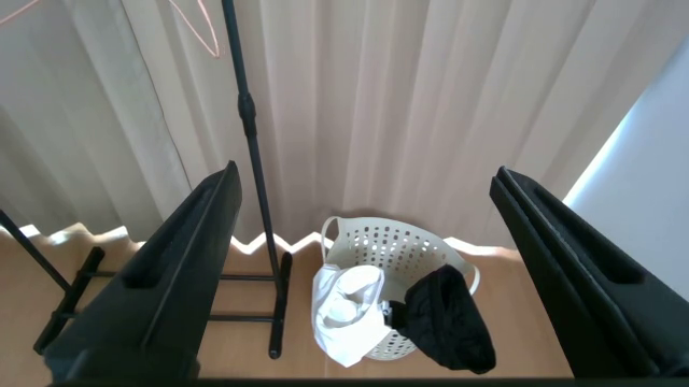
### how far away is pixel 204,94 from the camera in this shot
93.7cm

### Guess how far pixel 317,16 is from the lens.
86.5cm

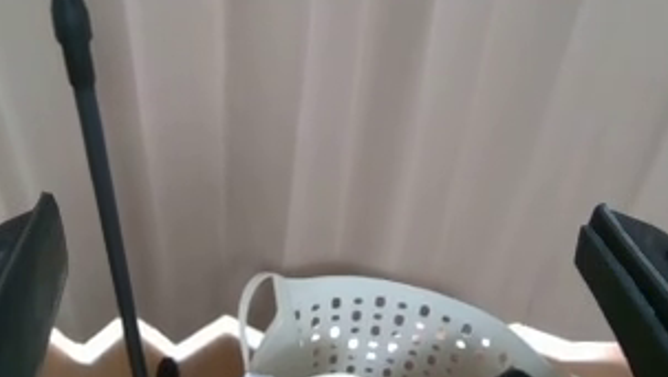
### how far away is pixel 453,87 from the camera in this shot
103.0cm

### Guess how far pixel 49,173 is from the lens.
107.5cm

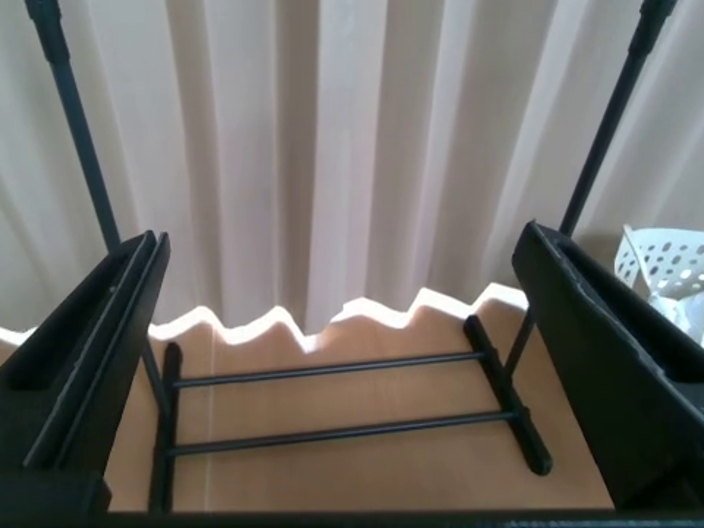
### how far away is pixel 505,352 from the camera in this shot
123.1cm

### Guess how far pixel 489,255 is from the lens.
120.2cm

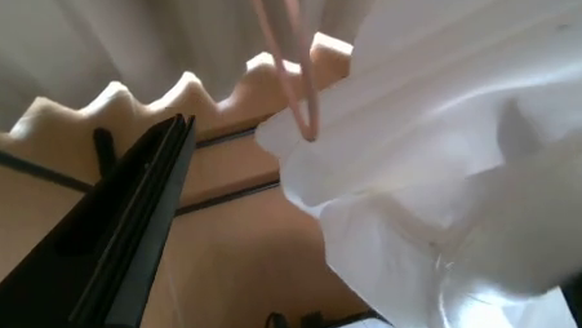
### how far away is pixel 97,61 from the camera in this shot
102.3cm

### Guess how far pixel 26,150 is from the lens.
119.4cm

